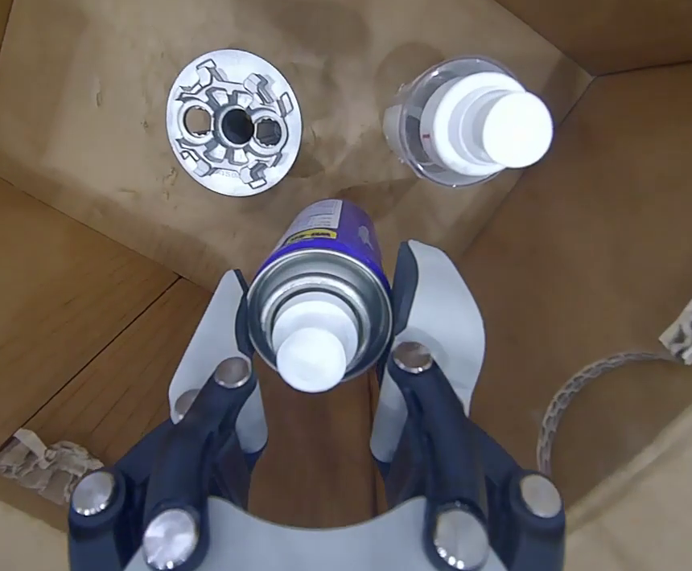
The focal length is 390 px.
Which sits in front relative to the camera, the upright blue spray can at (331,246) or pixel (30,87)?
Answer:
Closer: the upright blue spray can at (331,246)
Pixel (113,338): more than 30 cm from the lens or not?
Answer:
No
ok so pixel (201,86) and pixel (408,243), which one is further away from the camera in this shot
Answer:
Pixel (201,86) is further.
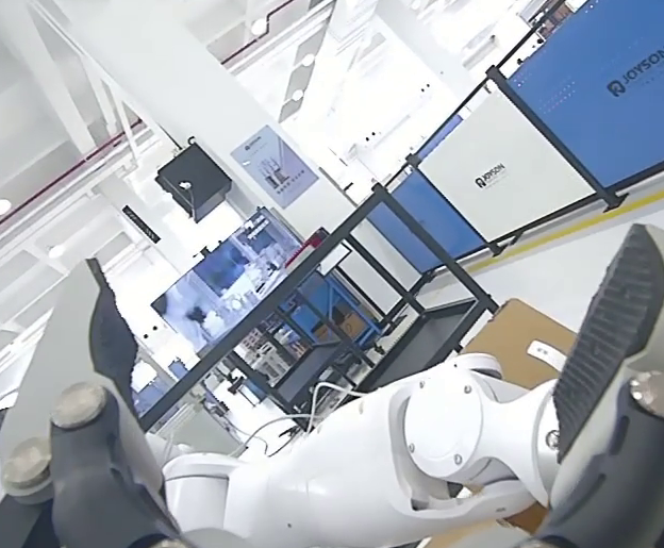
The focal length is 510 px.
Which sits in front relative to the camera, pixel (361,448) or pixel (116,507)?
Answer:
Closer: pixel (116,507)
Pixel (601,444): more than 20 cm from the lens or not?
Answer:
No
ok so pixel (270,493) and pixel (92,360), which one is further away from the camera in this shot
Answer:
Pixel (270,493) is further.
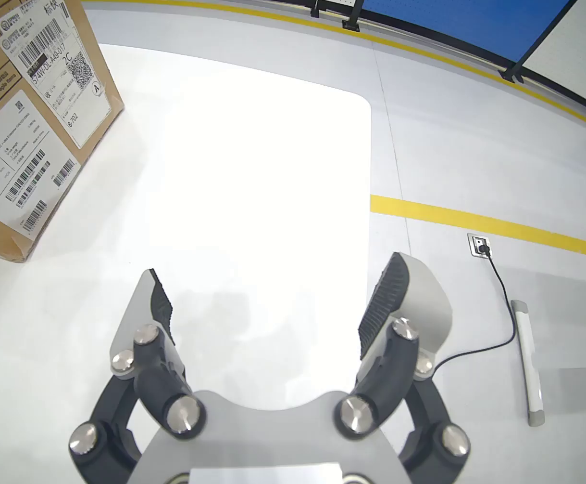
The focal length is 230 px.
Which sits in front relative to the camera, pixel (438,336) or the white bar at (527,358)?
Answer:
Closer: pixel (438,336)
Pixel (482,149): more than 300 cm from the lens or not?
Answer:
No
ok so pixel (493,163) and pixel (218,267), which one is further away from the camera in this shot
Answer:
Pixel (493,163) is further.
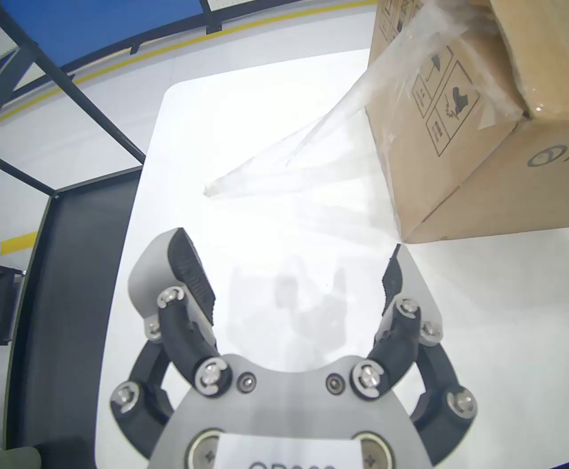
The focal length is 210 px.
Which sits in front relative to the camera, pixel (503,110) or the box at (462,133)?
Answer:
Closer: pixel (503,110)
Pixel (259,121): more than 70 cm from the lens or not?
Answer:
No
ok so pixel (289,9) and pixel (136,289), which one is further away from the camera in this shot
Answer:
Pixel (289,9) is further.
